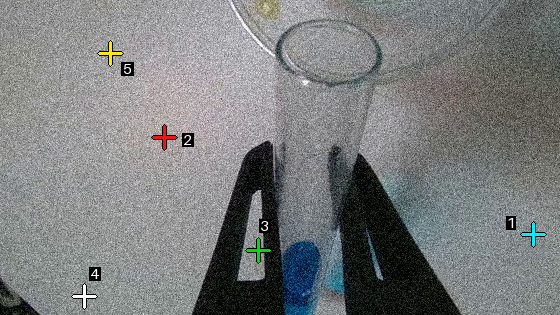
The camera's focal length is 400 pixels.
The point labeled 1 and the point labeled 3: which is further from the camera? point labeled 3
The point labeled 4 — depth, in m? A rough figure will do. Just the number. 0.33
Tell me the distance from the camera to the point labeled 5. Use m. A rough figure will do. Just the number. 0.21
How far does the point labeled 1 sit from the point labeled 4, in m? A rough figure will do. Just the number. 0.32
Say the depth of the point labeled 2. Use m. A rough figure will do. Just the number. 0.22
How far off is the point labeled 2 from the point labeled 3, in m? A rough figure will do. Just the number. 0.08
